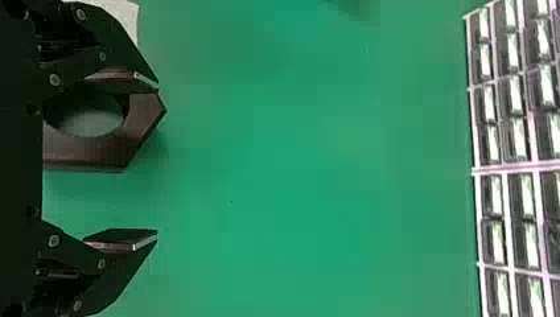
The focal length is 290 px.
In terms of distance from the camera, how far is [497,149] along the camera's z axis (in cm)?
49.6

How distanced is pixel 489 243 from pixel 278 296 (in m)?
0.41

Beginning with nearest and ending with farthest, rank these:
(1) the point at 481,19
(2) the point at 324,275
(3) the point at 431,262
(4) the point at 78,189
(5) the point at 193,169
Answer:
(4) the point at 78,189, (5) the point at 193,169, (2) the point at 324,275, (3) the point at 431,262, (1) the point at 481,19

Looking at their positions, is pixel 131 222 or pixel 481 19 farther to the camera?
pixel 481 19

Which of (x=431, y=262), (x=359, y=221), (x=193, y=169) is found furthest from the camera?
(x=431, y=262)

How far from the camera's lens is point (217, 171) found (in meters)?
0.26

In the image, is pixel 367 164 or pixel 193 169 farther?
pixel 367 164

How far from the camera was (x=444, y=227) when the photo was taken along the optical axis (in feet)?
1.49

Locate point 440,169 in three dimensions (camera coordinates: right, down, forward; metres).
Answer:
(0.262, 0.014, 0.468)

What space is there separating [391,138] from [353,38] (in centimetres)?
14.7

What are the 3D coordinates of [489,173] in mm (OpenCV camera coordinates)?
(369, 22, 501)

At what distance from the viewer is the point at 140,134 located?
19.3 centimetres

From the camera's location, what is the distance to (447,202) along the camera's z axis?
46.8 cm

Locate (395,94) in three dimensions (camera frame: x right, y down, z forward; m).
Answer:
(0.171, -0.100, 0.425)

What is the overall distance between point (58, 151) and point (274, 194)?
17.9 cm

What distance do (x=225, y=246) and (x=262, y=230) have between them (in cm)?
4.0

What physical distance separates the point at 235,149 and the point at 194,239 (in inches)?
3.52

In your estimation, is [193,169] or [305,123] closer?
[193,169]

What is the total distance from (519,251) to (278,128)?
0.45 metres

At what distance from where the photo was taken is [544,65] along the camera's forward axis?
1.455 ft

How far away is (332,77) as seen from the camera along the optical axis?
35.6cm

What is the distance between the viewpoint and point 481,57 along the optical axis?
0.53 meters

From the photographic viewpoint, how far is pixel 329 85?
352 millimetres
